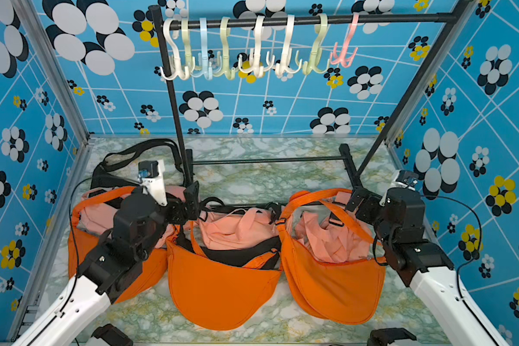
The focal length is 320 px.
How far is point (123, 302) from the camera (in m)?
0.849
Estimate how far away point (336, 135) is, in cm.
127.4
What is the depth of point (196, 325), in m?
0.809
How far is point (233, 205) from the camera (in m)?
1.043
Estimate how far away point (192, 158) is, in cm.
115.0
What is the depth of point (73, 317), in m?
0.465
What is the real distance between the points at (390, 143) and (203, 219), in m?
0.841
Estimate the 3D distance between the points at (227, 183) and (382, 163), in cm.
56.3
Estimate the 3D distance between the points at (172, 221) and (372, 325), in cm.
58.6
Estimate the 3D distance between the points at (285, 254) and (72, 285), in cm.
50.4
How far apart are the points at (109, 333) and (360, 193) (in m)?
0.633
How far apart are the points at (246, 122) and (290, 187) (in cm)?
31.3
